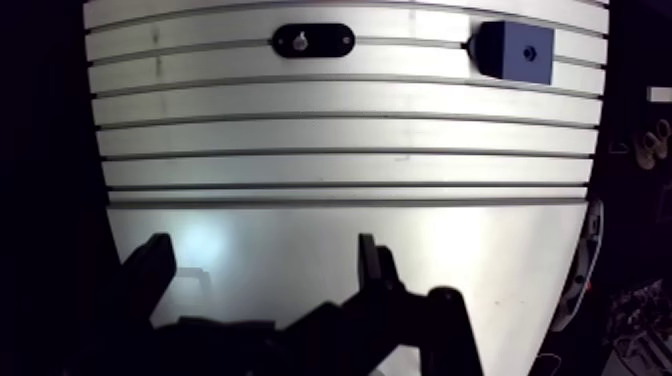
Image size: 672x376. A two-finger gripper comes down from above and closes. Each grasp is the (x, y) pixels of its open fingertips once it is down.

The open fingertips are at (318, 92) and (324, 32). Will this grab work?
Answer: No

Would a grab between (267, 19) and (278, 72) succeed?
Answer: No

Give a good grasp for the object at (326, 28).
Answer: [[313, 14], [313, 65]]

